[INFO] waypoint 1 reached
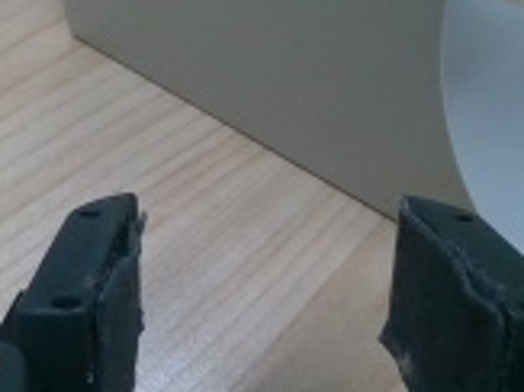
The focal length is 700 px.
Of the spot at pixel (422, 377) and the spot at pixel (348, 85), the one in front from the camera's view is the spot at pixel (422, 377).
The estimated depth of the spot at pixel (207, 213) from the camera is 6 inches.
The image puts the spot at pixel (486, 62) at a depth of 7 inches.
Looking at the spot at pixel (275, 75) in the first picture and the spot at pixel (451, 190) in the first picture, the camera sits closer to the spot at pixel (451, 190) in the first picture.
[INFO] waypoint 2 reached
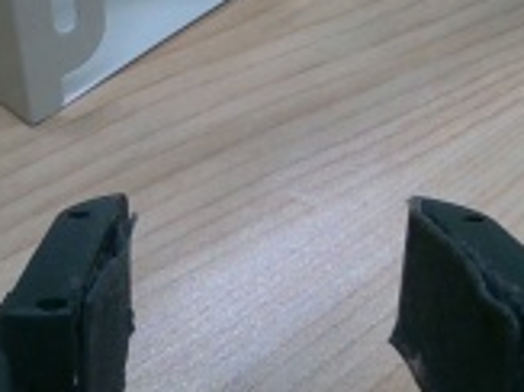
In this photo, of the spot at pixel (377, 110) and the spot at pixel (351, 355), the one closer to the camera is the spot at pixel (351, 355).
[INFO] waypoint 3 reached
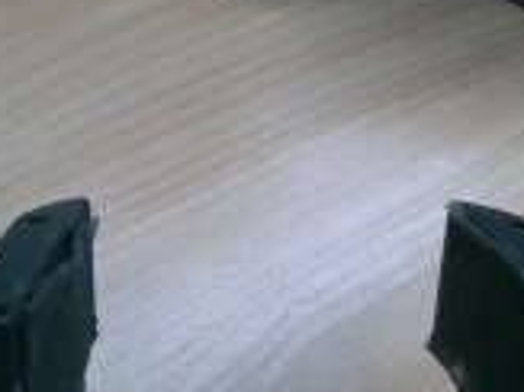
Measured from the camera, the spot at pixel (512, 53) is 8 inches away.
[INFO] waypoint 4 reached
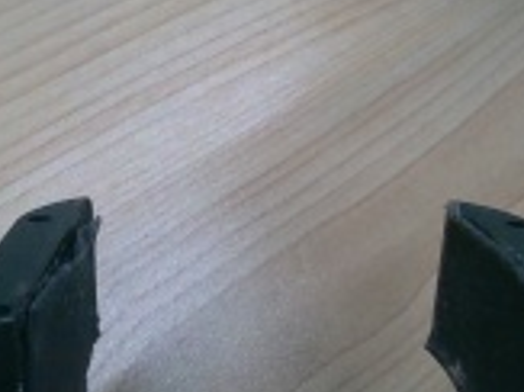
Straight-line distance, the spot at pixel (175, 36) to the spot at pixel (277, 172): 2 inches.
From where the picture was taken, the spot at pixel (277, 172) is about 6 inches away.
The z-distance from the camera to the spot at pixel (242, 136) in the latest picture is 6 inches.
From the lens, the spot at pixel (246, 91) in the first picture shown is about 6 inches away.
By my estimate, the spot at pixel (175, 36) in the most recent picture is 6 inches from the camera.
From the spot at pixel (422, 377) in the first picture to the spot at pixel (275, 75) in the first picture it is 3 inches.
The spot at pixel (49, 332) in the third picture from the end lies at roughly 3 inches from the camera.
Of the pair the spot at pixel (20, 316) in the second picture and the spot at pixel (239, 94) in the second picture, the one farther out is the spot at pixel (239, 94) in the second picture.
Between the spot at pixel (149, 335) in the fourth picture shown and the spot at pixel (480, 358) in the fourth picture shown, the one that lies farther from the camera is the spot at pixel (149, 335) in the fourth picture shown.
